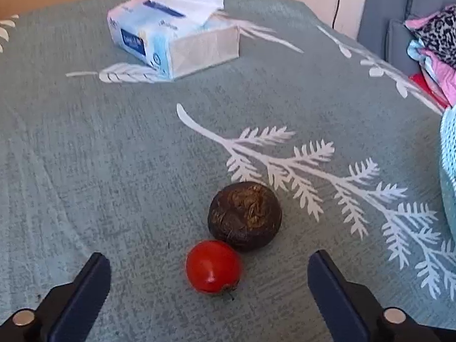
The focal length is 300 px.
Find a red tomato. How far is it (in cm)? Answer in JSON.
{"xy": [213, 266], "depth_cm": 13.6}
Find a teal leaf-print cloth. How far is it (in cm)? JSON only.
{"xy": [16, 170], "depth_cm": 18.8}
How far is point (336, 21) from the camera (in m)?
1.25
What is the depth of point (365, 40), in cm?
130.1
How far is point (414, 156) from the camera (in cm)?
22.8
